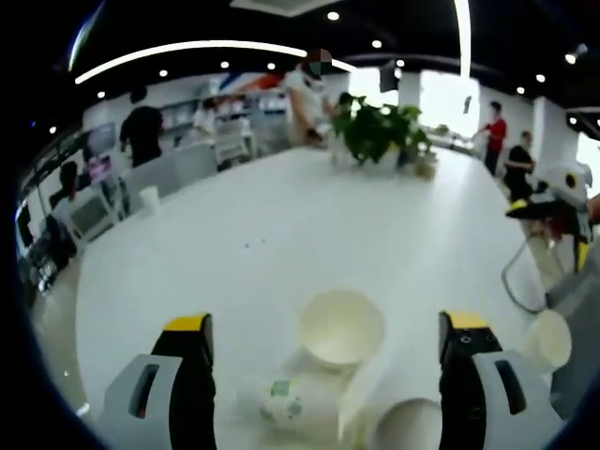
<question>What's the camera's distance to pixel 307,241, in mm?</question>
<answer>391 mm</answer>
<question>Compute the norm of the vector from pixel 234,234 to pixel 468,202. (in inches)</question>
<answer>28.4 in</answer>
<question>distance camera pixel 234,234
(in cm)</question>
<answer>41.3 cm</answer>
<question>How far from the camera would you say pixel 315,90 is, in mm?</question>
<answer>1228 mm</answer>
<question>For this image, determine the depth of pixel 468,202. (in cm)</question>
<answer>55.2 cm</answer>
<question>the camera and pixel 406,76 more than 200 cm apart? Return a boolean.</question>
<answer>true</answer>
